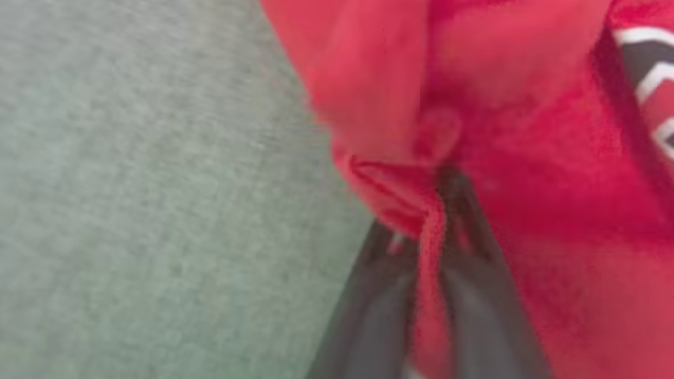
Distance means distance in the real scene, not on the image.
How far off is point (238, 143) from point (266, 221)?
18 millimetres

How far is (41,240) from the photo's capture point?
0.12m

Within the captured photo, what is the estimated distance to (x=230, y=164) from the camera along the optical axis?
117 mm

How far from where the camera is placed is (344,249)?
11.3cm

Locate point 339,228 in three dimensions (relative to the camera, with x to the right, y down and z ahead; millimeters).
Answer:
(1, 8, 113)

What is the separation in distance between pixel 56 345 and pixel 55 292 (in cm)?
1.1

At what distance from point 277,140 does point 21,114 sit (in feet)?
0.18

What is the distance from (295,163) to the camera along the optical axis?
4.49 inches

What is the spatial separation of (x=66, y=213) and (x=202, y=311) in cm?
3.6

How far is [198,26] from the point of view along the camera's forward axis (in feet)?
0.38

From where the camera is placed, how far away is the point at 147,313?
12.1cm

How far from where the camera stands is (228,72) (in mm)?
116

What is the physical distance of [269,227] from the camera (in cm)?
11.6

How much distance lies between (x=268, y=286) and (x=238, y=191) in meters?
0.02

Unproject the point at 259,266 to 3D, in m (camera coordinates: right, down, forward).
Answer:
(-0.016, 0.016, 0.117)

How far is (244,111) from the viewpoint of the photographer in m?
0.12

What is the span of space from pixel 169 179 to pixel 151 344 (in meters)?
0.04

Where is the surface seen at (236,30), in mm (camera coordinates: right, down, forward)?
(-21, -34, 115)
